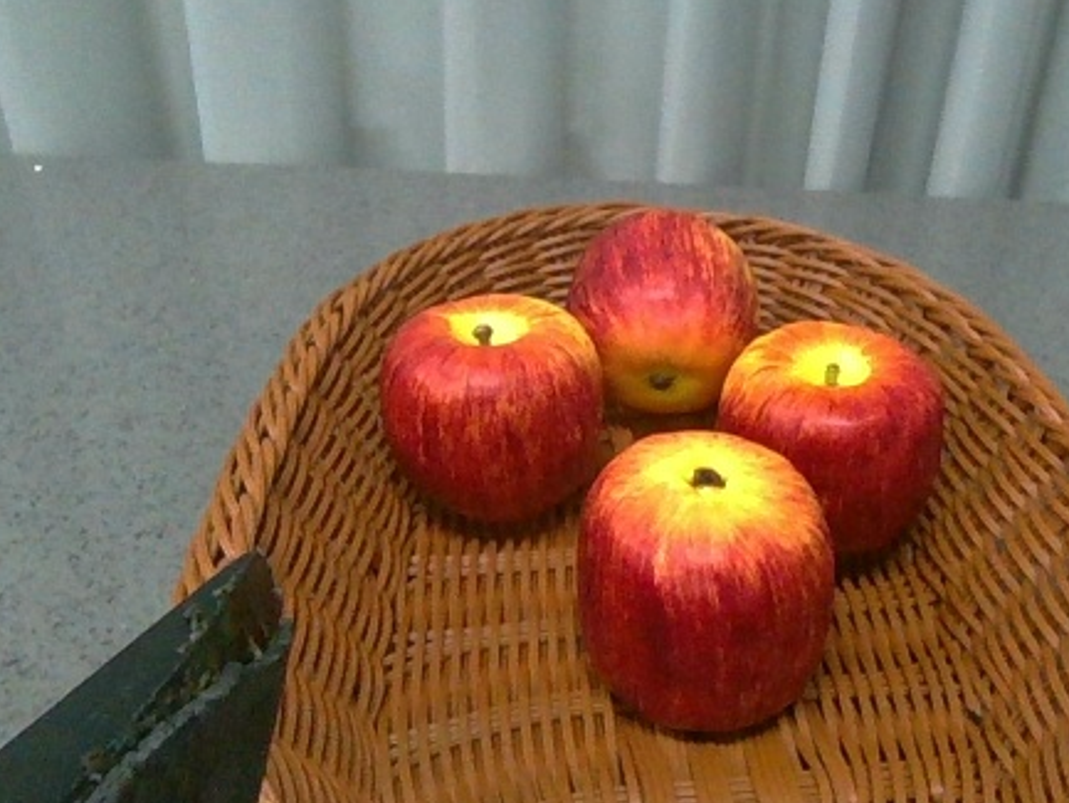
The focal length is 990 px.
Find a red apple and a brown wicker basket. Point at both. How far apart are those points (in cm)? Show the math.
Red apple: pixel (840, 396), depth ≈ 28.2 cm
Brown wicker basket: pixel (462, 789), depth ≈ 23.9 cm
Offset in the image plane ≈ 13.9 cm
Depth offset = 28.2 − 23.9 = 4.3 cm
Straight-line distance = √(offset in the image plane² + depth offset²) = √(13.9² + 4.3²) = 14.5 cm
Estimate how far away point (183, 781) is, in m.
0.078
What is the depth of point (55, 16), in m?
0.626
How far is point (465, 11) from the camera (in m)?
0.600
